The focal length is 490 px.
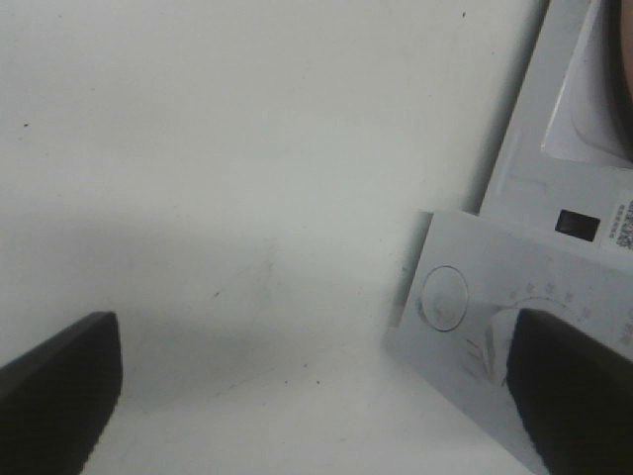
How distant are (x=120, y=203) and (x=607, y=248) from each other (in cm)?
21.5

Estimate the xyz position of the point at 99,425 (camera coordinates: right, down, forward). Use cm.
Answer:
(-4.7, 4.5, 10.9)

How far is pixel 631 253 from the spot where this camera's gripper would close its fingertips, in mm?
145

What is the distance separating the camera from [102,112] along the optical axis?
0.730ft

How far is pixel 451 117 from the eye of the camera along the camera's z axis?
304mm

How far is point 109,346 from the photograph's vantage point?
11.2 cm

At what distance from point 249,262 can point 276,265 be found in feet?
0.05

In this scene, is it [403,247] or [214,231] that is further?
[403,247]

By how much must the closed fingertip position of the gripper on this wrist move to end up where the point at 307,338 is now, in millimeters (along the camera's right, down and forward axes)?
(-6, 41, 177)

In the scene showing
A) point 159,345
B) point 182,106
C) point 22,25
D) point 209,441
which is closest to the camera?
point 22,25

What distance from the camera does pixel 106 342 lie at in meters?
0.11

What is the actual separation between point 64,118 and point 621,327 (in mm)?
244

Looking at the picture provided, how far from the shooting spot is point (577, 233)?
0.22 metres

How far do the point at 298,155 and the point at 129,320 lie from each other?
0.12m

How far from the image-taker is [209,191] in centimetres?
25.1

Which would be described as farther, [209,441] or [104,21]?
[209,441]

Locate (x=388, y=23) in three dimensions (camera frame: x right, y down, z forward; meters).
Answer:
(0.039, -0.107, 0.272)

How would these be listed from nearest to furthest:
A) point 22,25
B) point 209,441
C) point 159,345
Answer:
point 22,25 < point 159,345 < point 209,441

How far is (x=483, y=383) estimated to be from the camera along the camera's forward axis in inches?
9.61

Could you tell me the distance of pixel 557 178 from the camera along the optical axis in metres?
0.23

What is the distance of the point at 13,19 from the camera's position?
0.20 m

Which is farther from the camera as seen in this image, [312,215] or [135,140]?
[312,215]

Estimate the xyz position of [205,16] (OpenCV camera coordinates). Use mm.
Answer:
(-52, -94, 232)

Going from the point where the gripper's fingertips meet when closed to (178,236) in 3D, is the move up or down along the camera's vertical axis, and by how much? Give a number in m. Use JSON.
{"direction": "up", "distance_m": 0.023}

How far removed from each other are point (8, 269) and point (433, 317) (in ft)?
0.70

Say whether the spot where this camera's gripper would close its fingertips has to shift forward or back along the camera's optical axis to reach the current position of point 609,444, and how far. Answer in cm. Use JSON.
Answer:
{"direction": "back", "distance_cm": 3.5}

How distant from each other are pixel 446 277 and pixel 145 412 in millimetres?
178
